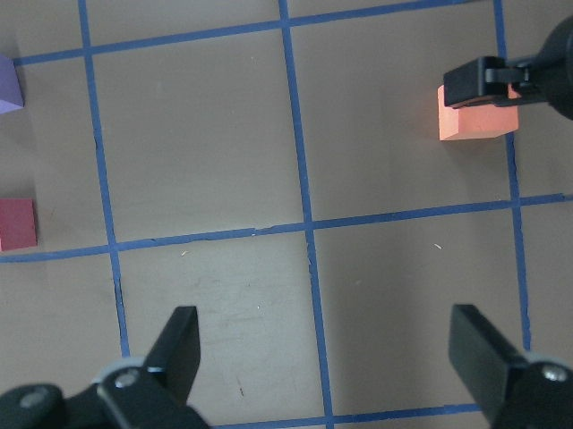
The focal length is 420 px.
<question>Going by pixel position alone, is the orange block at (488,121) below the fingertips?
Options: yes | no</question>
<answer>no</answer>
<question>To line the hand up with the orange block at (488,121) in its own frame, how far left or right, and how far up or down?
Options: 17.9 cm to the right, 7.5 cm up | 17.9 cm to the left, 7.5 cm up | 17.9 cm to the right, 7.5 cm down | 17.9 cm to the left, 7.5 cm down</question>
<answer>17.9 cm to the right, 7.5 cm up</answer>
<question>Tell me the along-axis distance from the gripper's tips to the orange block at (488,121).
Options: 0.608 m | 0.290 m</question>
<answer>0.290 m</answer>
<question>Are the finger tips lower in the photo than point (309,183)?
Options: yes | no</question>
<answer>yes</answer>
